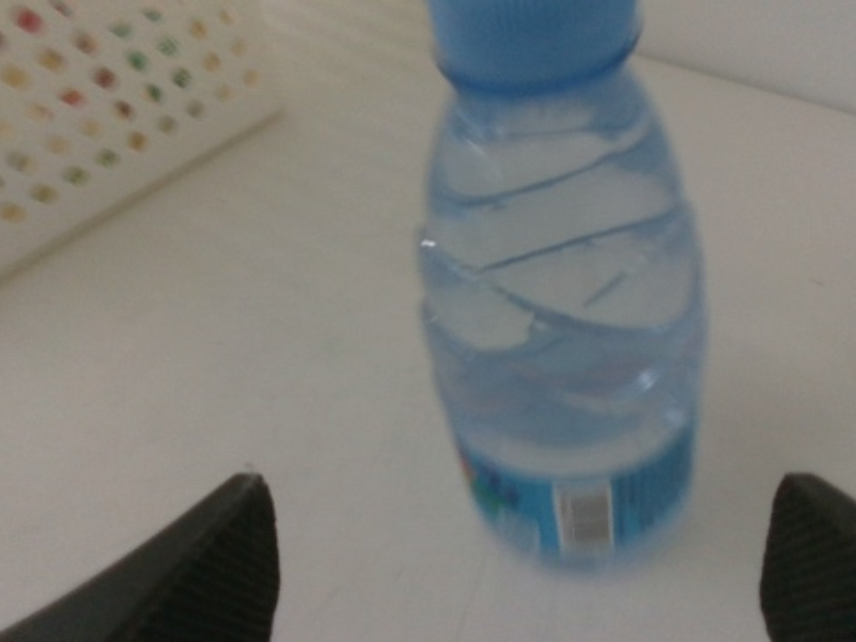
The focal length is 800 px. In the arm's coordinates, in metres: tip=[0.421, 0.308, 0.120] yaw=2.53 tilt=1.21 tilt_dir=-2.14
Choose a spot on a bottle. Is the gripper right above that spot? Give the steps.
Bottle: pixel (578, 419)
Going straight down, the gripper lands: below the image
Gap right in the image ≈ 0.013 m
Gap up in the image ≈ 0.049 m
Image right, in the arm's axes = (cos(yaw), sin(yaw)) = (cos(2.53), sin(2.53)) = (-0.819, 0.574)
Image up, in the arm's axes = (-sin(yaw), cos(yaw)) = (-0.574, -0.819)
Move = gap right * image right + gap up * image up = 0.013 * (-0.819, 0.574) + 0.049 * (-0.574, -0.819) = (-0.039, -0.033) m
Target = tip + move = (0.421, 0.308) + (-0.039, -0.033) = (0.382, 0.275) m
Length of the move = sqrt((-0.039)^2 + (-0.033)^2) = 0.051 m
Lined up (within 0.02 m)? 0.051 >= 0.02, so no
